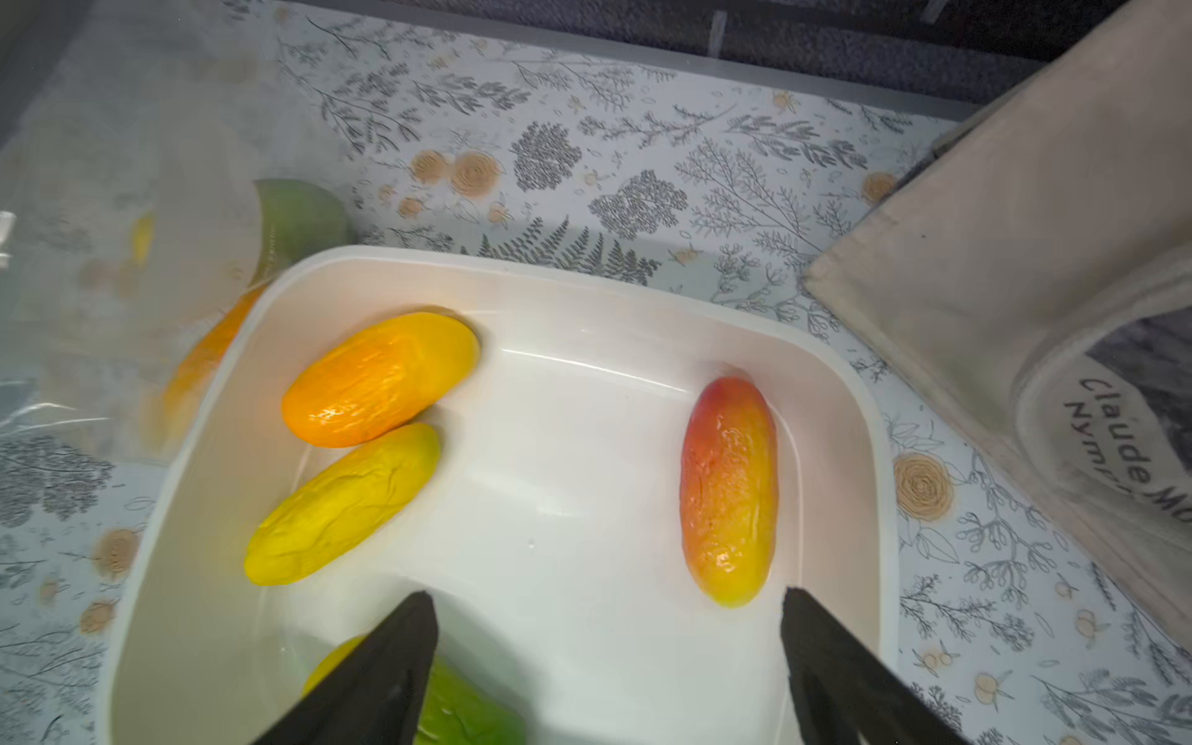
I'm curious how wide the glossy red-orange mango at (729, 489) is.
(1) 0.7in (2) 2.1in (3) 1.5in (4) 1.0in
(2) 2.1in
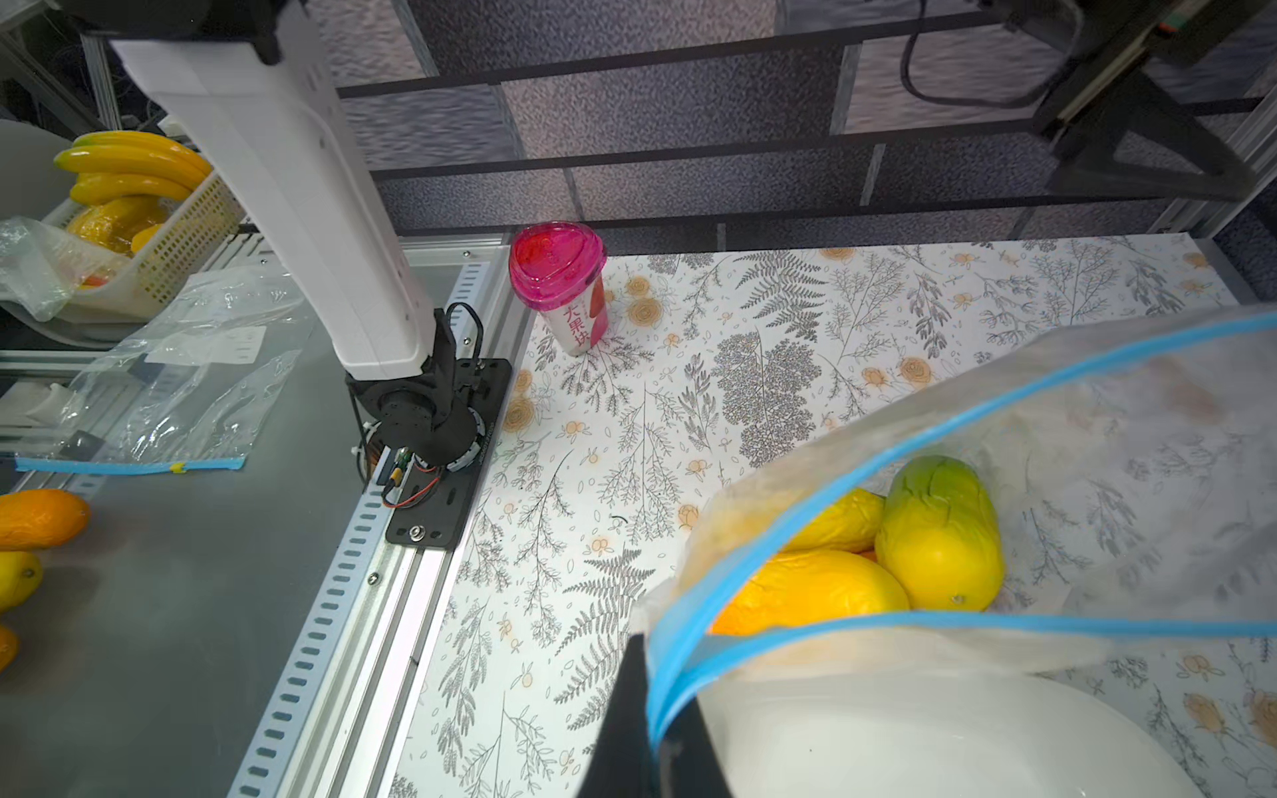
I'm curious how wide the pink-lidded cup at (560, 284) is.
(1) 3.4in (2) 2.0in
(1) 3.4in
